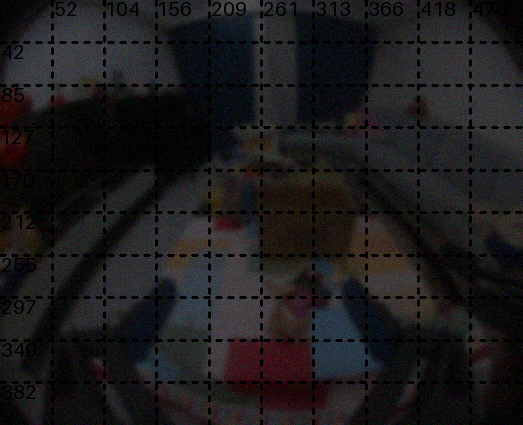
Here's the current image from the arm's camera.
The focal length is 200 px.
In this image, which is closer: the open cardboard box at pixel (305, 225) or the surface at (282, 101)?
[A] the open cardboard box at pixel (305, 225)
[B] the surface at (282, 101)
[A] the open cardboard box at pixel (305, 225)
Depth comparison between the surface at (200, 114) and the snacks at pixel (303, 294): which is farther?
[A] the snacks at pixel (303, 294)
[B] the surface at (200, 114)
[B] the surface at (200, 114)
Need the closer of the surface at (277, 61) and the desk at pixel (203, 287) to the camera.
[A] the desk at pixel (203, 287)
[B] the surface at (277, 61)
[A] the desk at pixel (203, 287)
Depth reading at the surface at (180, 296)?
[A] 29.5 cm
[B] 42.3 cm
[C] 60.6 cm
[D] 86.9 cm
[B] 42.3 cm
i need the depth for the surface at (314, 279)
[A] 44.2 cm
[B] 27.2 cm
[A] 44.2 cm
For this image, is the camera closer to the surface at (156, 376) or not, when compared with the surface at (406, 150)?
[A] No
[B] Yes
[B] Yes
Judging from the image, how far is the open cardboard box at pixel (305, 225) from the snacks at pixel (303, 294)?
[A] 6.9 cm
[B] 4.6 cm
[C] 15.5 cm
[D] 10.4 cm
[C] 15.5 cm
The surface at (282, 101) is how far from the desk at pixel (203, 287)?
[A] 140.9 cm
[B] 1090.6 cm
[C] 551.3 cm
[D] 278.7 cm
[D] 278.7 cm
